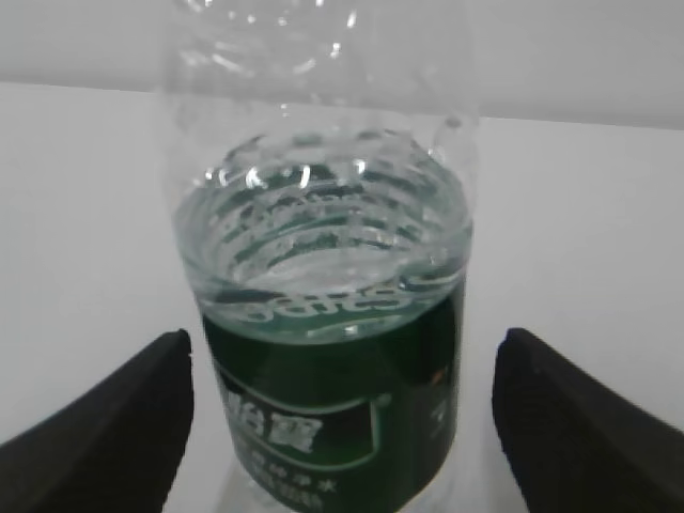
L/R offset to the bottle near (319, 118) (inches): left: 0.3
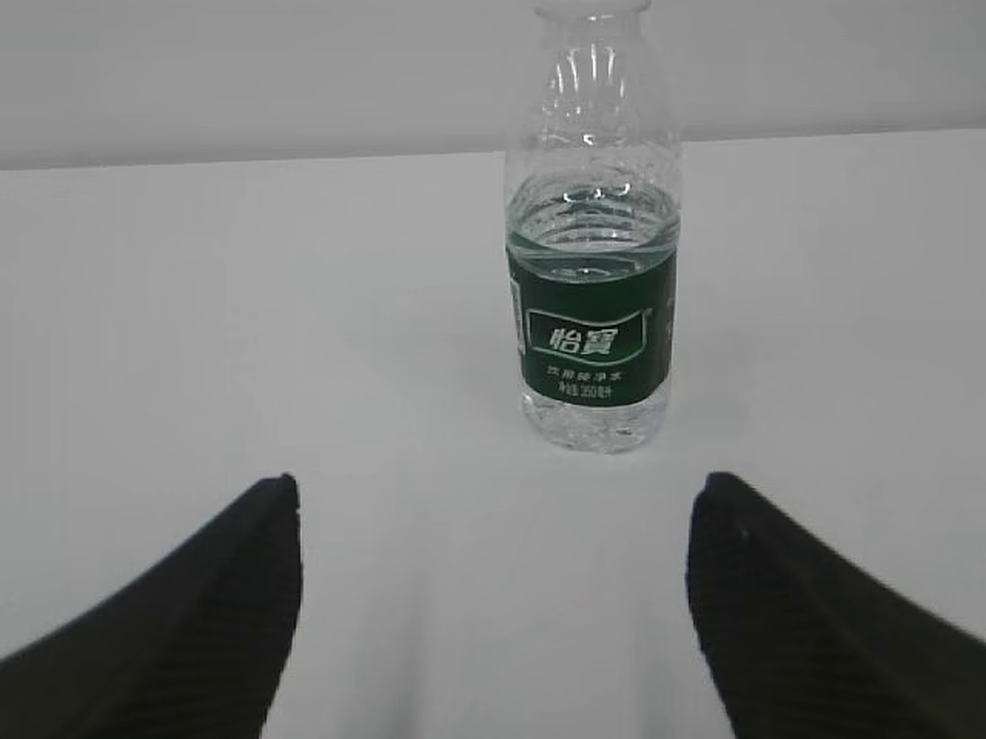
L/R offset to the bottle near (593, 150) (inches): right: 1.4
